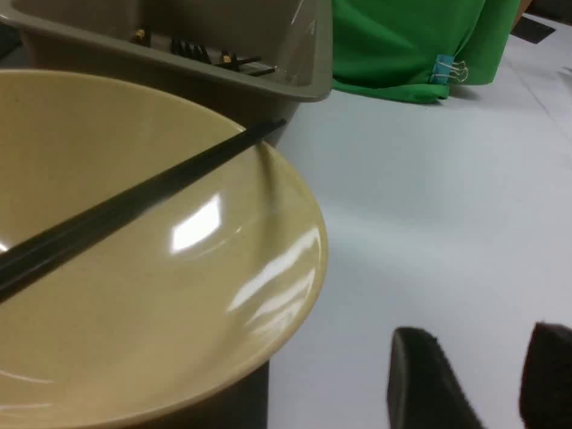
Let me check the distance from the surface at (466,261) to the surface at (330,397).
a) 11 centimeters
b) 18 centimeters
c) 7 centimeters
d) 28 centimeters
b
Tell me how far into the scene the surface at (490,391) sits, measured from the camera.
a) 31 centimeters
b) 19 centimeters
a
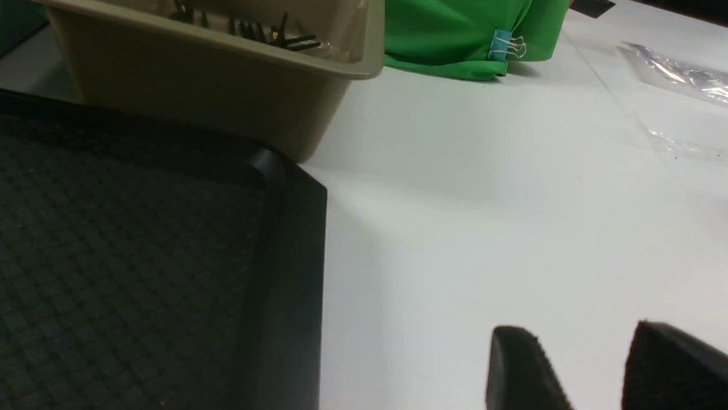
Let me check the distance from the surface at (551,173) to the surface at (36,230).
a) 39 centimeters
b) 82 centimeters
a
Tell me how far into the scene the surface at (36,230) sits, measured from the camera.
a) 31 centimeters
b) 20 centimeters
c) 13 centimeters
a
